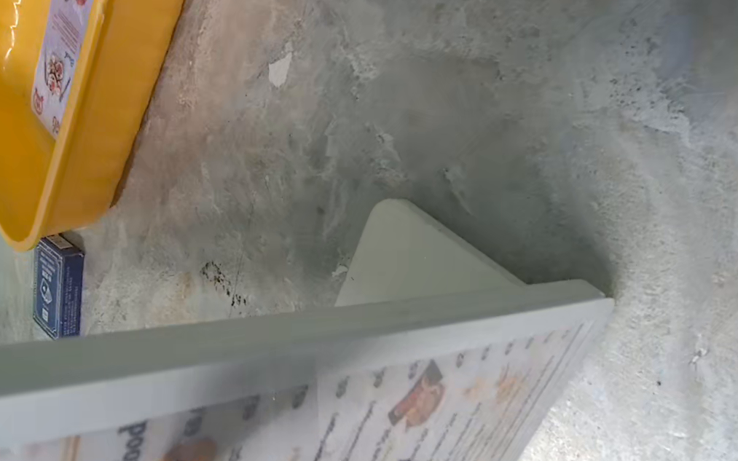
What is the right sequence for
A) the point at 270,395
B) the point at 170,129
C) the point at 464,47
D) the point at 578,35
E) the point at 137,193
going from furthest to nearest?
the point at 137,193 → the point at 170,129 → the point at 464,47 → the point at 578,35 → the point at 270,395

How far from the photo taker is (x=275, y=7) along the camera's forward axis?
0.899ft

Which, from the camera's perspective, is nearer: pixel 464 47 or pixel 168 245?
pixel 464 47

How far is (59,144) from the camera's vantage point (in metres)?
0.292

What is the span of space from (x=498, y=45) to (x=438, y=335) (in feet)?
0.449

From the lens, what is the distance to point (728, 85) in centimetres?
18.9

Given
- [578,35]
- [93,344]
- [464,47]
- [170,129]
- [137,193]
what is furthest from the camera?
[137,193]

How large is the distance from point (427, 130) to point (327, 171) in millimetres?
59

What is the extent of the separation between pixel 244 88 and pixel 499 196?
0.161 m

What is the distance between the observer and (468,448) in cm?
18.7

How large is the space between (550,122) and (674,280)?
70mm

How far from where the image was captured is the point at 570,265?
0.718 feet

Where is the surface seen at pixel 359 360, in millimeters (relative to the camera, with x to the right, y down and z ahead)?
(-3, 28, 116)

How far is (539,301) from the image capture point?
17.4cm

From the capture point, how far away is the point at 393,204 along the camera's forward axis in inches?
9.69

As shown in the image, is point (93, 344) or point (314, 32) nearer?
point (93, 344)

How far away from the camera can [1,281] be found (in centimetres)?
52.3

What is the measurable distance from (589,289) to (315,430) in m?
0.126

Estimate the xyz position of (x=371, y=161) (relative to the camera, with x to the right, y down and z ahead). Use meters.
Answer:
(-0.001, -0.033, 0.256)

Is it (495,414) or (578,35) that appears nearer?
(495,414)

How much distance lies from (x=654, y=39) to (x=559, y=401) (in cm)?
13.7

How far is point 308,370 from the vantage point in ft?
0.344

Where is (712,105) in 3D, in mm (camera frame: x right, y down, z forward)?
(115, -40, 191)
